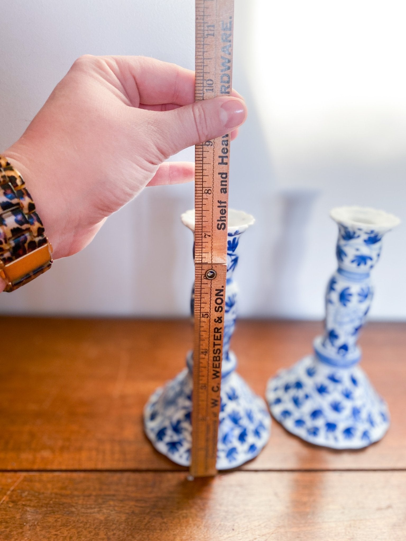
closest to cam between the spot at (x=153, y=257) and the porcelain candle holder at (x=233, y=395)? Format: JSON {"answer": "porcelain candle holder at (x=233, y=395)"}
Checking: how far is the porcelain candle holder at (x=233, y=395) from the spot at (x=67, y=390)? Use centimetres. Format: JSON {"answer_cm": 13.9}
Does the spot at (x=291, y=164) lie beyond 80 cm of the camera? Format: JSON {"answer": false}
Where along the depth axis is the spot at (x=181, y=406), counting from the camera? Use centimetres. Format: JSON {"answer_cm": 43.6}
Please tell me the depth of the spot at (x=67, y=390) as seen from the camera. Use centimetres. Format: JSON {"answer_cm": 48.1}
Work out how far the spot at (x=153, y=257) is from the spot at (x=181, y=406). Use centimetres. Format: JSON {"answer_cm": 15.7}
